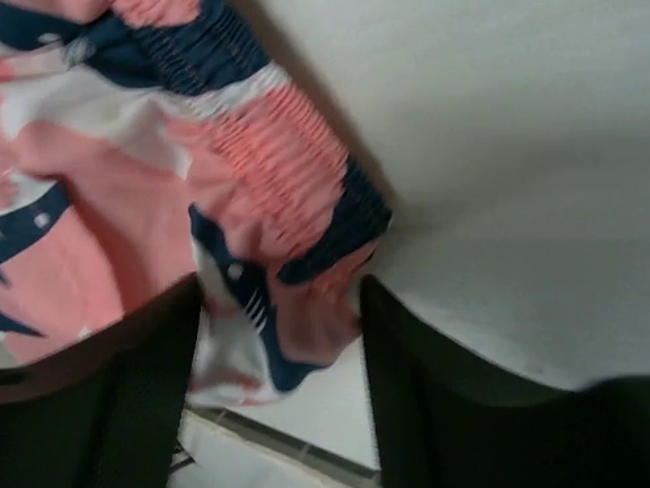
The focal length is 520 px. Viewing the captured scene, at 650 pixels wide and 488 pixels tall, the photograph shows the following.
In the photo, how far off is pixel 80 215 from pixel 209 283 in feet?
0.172

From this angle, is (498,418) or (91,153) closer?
(498,418)

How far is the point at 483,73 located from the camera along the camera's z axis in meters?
0.096

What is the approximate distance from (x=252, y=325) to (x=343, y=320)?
0.081 feet

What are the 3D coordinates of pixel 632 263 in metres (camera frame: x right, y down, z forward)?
(0.062, 0.004, 0.105)

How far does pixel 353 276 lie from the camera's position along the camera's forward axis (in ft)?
0.454

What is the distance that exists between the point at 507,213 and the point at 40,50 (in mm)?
123

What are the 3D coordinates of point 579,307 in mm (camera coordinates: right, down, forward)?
(59, 14, 120)

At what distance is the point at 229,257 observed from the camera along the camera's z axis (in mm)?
130

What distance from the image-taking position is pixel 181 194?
0.142m

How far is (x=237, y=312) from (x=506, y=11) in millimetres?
92

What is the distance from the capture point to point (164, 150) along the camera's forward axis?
0.136 meters

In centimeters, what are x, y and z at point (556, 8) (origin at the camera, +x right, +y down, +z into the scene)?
(3.7, -3.8, 8.2)

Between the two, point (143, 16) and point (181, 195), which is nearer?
point (143, 16)

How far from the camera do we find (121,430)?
7.8cm

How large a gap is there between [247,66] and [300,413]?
206 mm

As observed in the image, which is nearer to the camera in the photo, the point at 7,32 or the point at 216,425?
the point at 7,32

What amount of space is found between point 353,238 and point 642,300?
64 mm

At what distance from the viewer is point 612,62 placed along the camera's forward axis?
0.272 ft

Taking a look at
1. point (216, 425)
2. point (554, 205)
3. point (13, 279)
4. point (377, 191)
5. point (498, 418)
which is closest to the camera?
point (498, 418)

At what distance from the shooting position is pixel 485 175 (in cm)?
11.1

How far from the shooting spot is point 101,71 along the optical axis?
0.128 m

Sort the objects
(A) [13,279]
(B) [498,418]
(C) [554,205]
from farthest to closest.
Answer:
1. (A) [13,279]
2. (C) [554,205]
3. (B) [498,418]
